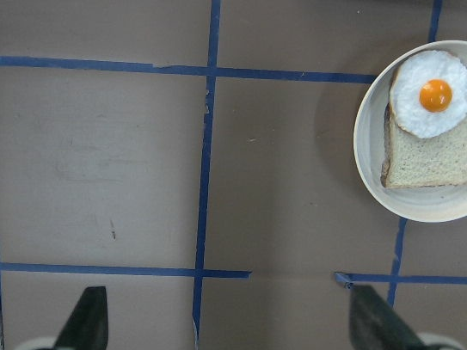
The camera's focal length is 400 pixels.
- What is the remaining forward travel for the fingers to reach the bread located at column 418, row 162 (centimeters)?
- 28.7 centimeters
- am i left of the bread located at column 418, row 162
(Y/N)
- Y
